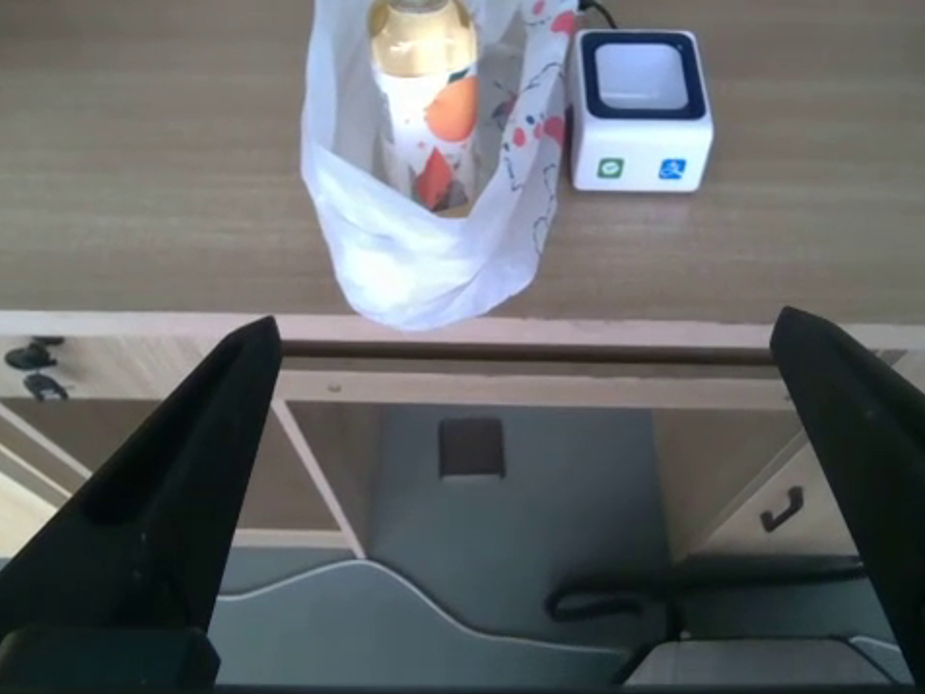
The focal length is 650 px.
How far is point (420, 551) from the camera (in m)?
1.050
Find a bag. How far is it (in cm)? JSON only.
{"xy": [432, 269], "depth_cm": 34.8}
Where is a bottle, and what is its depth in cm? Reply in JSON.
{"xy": [422, 30], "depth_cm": 34.7}
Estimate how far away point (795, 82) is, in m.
0.568
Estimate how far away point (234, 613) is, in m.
1.002
